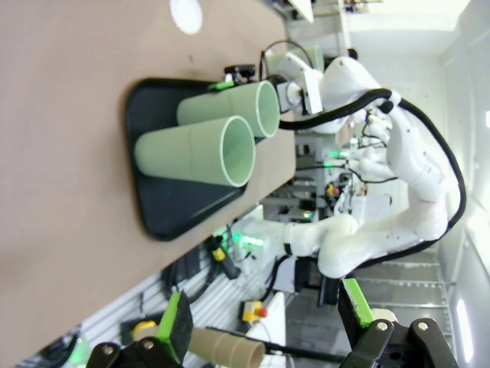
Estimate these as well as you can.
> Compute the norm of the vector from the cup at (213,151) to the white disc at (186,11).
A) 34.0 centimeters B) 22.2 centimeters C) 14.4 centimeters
A
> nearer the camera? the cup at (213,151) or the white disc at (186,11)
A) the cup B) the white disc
A
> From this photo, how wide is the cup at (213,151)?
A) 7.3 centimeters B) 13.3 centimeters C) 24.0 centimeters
A
